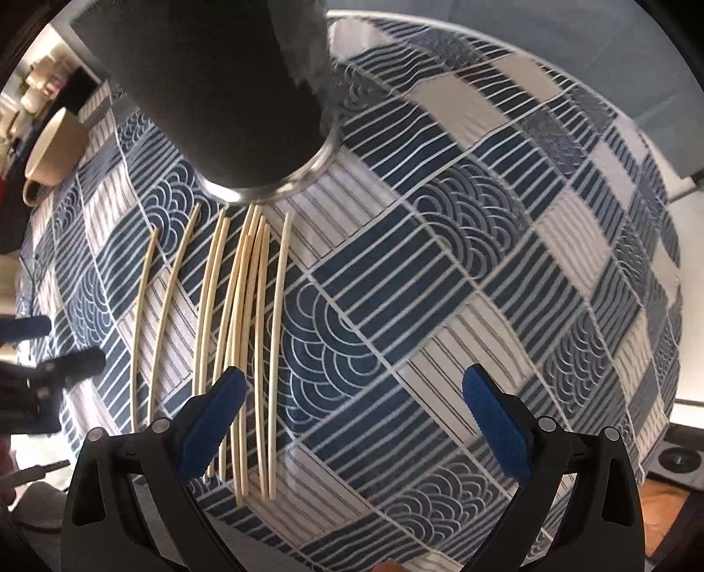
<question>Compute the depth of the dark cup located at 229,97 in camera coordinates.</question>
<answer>Approximately 3.5 inches.</answer>
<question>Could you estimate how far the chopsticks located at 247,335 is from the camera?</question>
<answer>Approximately 6.6 inches.</answer>
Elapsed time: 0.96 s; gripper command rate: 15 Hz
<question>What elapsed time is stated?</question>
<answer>The stated elapsed time is 0.96 s.</answer>
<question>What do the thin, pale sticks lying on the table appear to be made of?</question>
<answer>Wood or bamboo</answer>
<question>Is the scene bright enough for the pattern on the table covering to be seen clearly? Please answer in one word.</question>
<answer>Yes</answer>
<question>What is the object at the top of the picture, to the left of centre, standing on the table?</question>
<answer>It is a dark cylindrical container with a shiny rim at its base.</answer>
